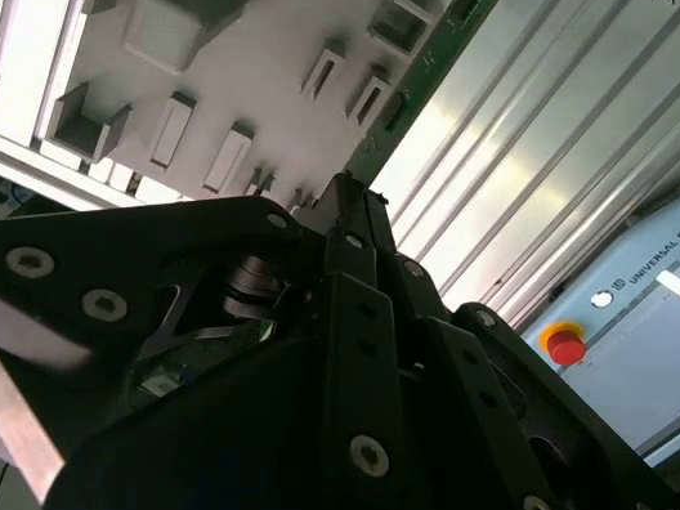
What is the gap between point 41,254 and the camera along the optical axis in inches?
2.96

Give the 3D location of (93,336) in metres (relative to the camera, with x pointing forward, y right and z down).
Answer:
(0.068, -0.033, 0.011)

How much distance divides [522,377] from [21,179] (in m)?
0.425

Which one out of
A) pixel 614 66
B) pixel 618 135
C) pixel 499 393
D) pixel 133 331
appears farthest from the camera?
pixel 618 135

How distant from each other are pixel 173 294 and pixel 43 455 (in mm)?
38

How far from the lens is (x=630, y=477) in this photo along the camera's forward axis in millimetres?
93

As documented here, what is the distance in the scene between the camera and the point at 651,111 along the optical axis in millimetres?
376

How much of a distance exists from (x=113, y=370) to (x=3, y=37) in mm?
382

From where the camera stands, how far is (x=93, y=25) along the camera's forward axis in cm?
33.1

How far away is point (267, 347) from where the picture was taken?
0.085 metres

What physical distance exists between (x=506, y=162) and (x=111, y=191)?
1.041ft

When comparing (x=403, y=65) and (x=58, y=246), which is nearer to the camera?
(x=58, y=246)

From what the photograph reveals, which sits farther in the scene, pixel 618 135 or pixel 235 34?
pixel 618 135

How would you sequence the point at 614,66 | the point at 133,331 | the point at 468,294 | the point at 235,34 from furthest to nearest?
the point at 468,294 > the point at 614,66 > the point at 235,34 > the point at 133,331

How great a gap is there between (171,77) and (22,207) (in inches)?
47.06

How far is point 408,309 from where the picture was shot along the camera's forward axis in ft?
0.379

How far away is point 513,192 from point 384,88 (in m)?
0.147

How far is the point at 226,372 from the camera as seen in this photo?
0.077 m

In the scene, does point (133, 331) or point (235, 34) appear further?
point (235, 34)

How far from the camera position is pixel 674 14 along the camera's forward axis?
1.113 feet

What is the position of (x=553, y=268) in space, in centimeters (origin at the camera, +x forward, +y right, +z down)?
(45.3, 18.6, 1.2)

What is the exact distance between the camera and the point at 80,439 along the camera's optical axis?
6.6cm

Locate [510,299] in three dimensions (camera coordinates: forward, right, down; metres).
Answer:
(0.472, 0.155, 0.040)
